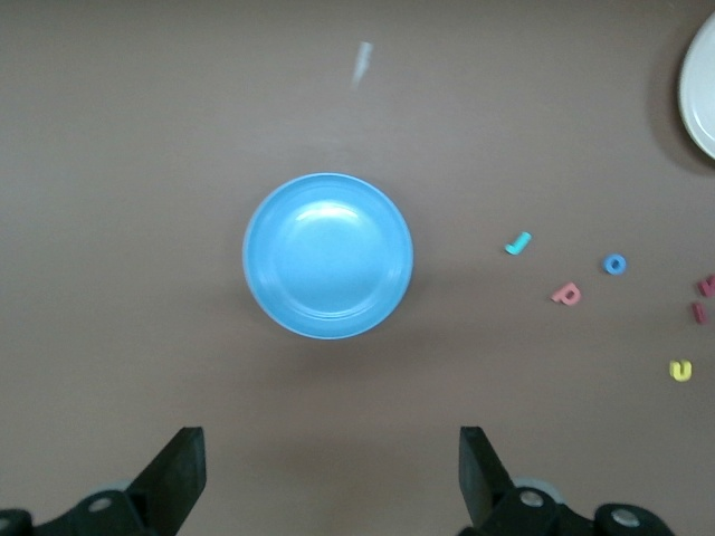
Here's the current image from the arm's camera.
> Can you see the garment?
No.
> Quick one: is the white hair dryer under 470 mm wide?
I don't see the white hair dryer anywhere in the frame.
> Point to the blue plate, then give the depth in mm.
column 326, row 255, 528 mm
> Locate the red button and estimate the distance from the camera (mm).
I don't see the red button anywhere in the frame.
